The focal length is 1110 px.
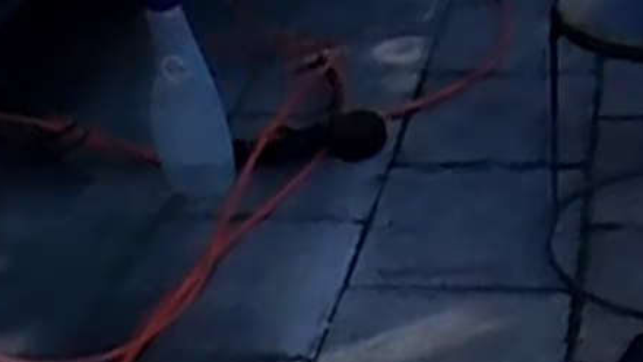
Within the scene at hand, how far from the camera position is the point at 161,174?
52.63 inches

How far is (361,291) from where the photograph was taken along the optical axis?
44.99 inches

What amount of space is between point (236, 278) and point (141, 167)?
25.0 centimetres

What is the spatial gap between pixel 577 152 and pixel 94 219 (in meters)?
0.568

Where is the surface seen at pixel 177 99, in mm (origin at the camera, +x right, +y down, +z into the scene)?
(-158, -89, 1280)

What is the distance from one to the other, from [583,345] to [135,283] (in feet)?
1.588

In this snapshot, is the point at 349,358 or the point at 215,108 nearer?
the point at 349,358

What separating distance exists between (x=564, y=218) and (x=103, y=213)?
0.532 m

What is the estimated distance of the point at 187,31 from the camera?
1235 millimetres

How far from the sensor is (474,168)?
4.298ft

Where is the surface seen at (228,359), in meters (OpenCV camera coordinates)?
(-0.091, 0.176, 1.100)

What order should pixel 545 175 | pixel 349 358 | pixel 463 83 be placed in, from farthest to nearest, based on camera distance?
pixel 463 83
pixel 545 175
pixel 349 358

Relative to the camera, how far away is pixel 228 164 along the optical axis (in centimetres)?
128.4

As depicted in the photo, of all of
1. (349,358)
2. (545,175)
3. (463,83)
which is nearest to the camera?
(349,358)

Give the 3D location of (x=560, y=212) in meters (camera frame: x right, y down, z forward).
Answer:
(0.260, 0.033, 1.189)

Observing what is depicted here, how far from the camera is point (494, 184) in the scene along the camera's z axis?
1.277 meters

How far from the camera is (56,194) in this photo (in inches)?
53.80

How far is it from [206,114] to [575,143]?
428 millimetres

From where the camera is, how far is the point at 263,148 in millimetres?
1373

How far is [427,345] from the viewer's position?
41.66 inches

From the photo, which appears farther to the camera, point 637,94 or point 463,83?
point 463,83

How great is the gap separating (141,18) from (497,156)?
43.3cm

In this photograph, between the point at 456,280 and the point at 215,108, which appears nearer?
the point at 456,280
